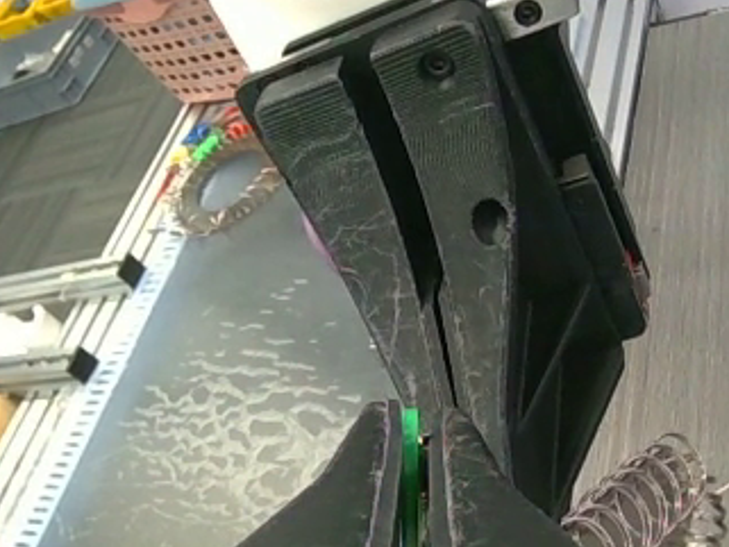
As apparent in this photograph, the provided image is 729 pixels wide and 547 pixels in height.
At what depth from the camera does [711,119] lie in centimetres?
68.0

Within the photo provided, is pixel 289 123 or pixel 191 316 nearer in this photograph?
pixel 289 123

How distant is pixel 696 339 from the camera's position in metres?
0.564

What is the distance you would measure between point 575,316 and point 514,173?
0.039 meters

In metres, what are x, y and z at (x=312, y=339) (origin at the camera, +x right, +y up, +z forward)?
(-0.042, -0.055, 0.747)

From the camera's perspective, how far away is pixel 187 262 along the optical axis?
917 millimetres

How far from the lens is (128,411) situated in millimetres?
813

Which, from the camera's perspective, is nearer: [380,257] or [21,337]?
[380,257]

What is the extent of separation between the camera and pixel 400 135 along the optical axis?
0.195 meters

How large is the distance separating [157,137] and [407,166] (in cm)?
290.9

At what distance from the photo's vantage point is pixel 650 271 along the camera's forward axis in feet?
2.027

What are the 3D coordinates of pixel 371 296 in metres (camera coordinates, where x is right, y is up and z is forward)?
(0.002, -0.005, 0.195)

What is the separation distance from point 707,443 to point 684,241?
0.163 metres

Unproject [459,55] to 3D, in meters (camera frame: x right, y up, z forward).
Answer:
(0.019, 0.043, 0.178)

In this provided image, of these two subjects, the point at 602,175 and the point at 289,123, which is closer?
the point at 289,123

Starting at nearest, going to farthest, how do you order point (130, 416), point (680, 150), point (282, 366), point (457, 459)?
point (457, 459), point (680, 150), point (282, 366), point (130, 416)

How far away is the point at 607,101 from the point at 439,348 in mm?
613

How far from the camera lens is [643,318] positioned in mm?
221

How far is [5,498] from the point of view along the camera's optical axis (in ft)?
2.705

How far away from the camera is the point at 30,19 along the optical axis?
3871 mm

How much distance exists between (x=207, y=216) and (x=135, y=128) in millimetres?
2307

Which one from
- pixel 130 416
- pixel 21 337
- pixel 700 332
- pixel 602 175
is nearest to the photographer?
pixel 602 175

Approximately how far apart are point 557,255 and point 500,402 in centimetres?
4.5
